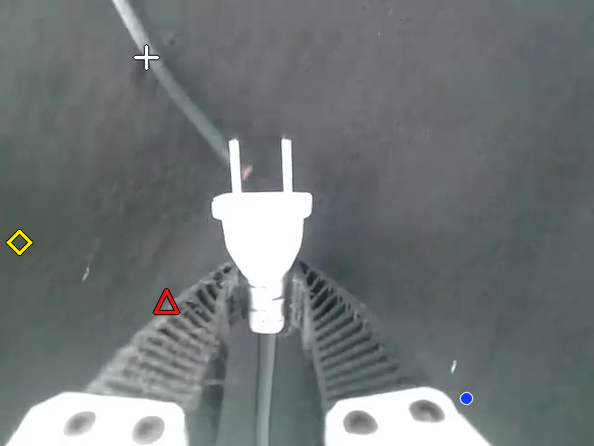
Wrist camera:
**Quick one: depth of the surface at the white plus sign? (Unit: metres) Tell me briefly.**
0.154 m, roughly.

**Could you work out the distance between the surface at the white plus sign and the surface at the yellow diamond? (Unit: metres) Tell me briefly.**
approx 0.083 m

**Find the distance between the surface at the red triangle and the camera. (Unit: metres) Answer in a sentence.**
I'd estimate 0.159 m.

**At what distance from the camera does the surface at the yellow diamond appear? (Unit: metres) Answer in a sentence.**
I'd say 0.156 m.

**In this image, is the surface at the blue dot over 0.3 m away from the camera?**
Nope.

